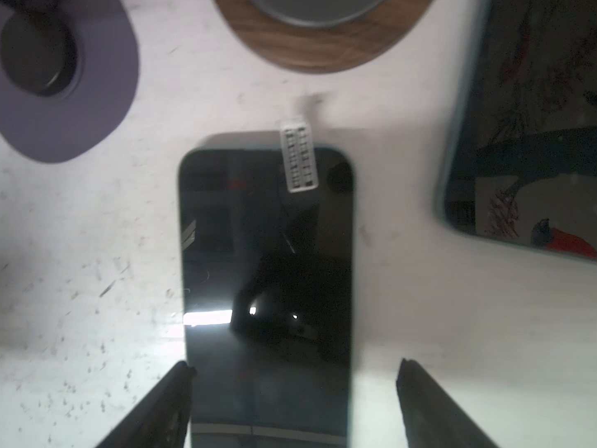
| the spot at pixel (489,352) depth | 112 millimetres |
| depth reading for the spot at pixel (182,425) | 90 millimetres |
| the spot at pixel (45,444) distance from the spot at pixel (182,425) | 124 millimetres |
